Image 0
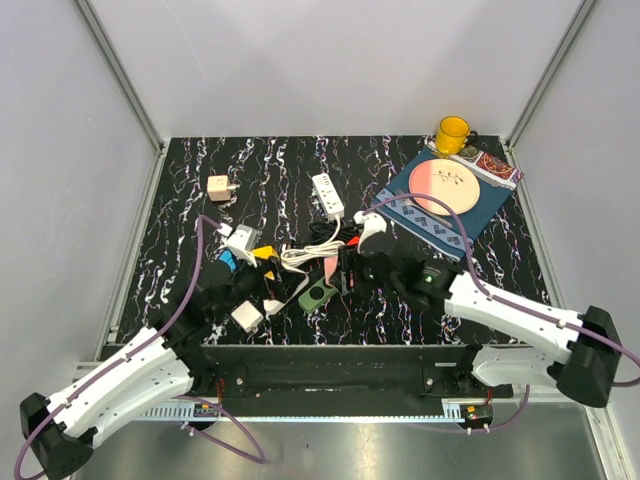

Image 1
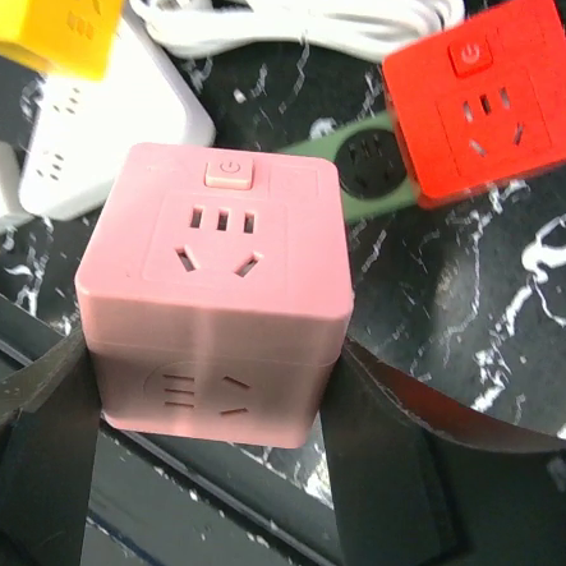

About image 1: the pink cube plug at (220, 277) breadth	5.7 centimeters
